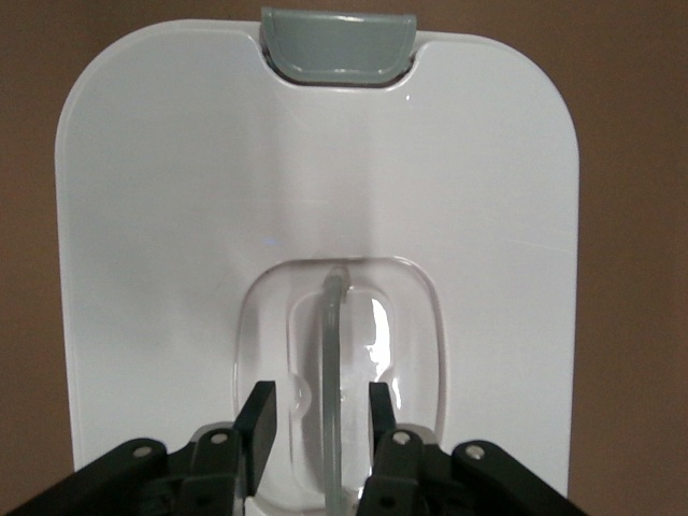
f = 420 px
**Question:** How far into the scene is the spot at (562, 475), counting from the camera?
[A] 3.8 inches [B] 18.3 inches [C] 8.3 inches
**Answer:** C

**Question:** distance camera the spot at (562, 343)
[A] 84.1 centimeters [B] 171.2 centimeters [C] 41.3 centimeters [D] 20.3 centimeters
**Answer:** D

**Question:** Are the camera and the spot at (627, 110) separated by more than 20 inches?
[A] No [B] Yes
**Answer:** A

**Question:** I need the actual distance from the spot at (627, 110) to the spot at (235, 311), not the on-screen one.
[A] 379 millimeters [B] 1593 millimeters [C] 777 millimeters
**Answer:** A

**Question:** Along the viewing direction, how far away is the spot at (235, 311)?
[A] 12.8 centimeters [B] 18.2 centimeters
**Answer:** B

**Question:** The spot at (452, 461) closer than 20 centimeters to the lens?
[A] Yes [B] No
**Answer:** A

